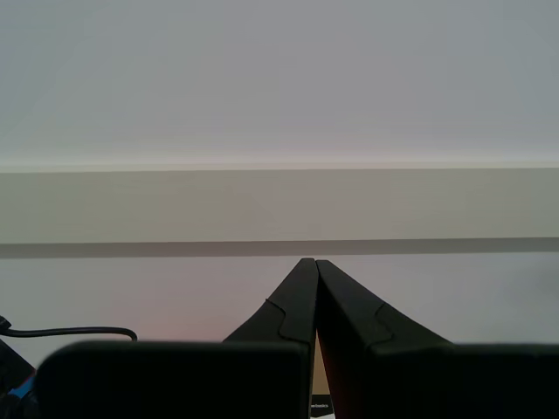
the depth at point (180, 257)?

24.6 centimeters

What's the z-distance of point (225, 315) from the camera?

25.4 centimeters

How far back from the lens is point (513, 161)?

22.4 centimeters

What's the distance from my viewpoint to point (79, 210)?

24.2 centimeters

Distance of point (553, 293) from the lens?

23.9 centimeters

From point (513, 161), how far is point (225, 315)?

22.4 centimeters

Can you tell how far point (201, 95) is from the camera?

22.8 centimeters

